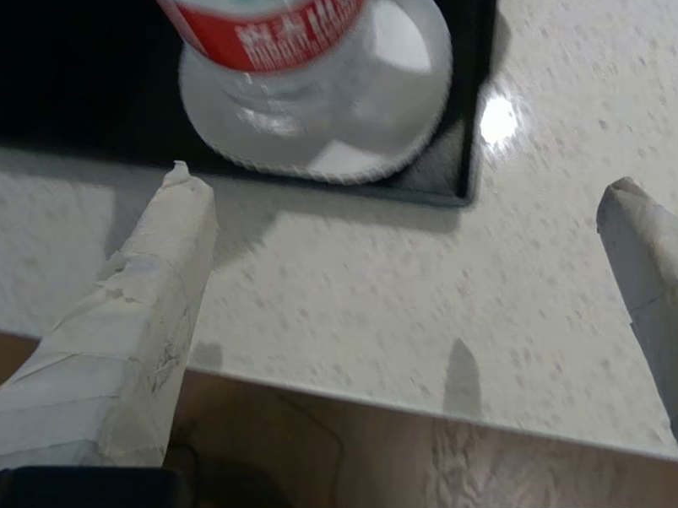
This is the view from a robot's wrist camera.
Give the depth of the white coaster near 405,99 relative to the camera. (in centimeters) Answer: Depth: 20.5 cm.
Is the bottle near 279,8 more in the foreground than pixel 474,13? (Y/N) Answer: Y.
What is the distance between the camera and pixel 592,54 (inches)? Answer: That's 8.4 in.
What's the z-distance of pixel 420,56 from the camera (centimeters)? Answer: It's 20.6 cm away.
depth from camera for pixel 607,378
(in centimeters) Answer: 20.1 cm.
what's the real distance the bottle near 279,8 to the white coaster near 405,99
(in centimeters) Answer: 9.2 cm
